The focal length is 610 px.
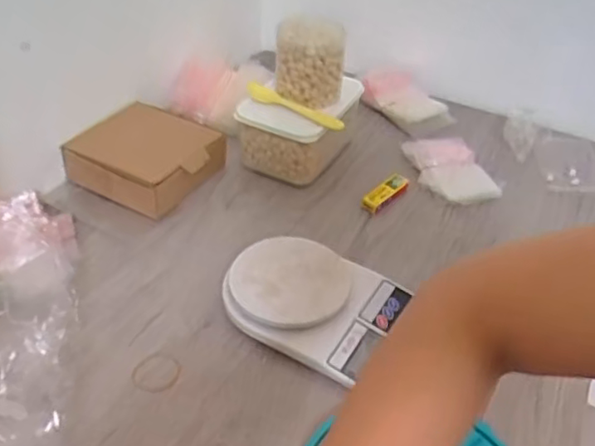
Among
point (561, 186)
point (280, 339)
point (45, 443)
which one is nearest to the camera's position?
point (45, 443)

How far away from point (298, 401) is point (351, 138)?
0.493 metres

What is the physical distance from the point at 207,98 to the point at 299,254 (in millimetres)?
424

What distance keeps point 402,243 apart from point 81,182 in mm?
445

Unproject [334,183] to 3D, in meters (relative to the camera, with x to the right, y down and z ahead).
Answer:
(0.054, -0.058, 0.888)

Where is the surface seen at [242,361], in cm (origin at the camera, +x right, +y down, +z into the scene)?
(-5.7, 14.4, 62.9)

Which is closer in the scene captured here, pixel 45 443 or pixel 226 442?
pixel 45 443

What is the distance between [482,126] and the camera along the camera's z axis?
1.011 m

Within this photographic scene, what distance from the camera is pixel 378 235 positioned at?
808mm

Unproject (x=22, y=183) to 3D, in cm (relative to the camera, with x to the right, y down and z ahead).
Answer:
(-43.5, -6.2, 96.7)

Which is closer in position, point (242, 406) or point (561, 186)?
point (242, 406)

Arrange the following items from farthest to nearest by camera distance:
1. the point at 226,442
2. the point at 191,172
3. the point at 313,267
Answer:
the point at 191,172 > the point at 313,267 > the point at 226,442

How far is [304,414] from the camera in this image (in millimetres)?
589

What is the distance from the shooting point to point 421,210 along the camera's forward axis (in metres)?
0.846

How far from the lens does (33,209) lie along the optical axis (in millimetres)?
752

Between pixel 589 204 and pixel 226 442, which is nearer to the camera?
pixel 226 442

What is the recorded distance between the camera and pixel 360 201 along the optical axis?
857mm

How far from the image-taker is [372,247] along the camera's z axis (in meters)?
0.794

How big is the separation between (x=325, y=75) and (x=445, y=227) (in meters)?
0.267

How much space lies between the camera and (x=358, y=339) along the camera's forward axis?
631mm

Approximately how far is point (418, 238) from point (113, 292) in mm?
395

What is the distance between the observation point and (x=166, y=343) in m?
0.652

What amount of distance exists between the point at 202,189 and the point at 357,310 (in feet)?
0.999
